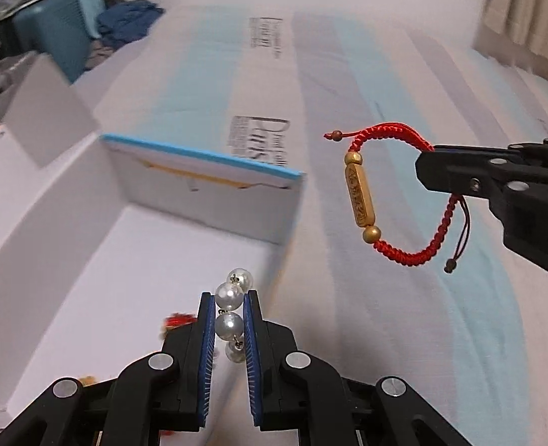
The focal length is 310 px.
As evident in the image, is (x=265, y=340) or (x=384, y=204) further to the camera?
(x=384, y=204)

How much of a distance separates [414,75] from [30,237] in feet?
3.103

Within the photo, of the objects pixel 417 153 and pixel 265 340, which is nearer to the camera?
pixel 265 340

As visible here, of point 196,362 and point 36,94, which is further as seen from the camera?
point 36,94

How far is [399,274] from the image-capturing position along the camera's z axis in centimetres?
35.7

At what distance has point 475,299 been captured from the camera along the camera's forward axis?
341mm

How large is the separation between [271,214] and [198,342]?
9.45 inches

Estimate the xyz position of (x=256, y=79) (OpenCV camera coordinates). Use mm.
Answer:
(-32, -327, 654)

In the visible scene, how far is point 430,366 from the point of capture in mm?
289

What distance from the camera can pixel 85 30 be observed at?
2.304 feet

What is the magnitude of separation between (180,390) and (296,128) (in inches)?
20.61

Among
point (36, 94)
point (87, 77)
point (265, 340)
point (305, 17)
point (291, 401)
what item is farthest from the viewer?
point (305, 17)

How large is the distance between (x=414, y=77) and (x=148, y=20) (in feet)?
2.818

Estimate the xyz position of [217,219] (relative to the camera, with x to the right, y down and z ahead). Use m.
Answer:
(-0.066, -0.004, 0.356)

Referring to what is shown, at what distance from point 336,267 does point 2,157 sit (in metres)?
0.528

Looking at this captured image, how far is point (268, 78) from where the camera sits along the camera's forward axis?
664 mm

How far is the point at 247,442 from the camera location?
231 millimetres

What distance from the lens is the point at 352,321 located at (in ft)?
1.038

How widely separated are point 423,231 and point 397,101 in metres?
0.392

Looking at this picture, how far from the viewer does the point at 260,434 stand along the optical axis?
236mm

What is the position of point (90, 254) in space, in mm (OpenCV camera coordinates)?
(-223, 38, 330)

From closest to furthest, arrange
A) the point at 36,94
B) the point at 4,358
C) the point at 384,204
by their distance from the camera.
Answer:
the point at 4,358 < the point at 36,94 < the point at 384,204

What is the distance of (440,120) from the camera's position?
2.064 feet
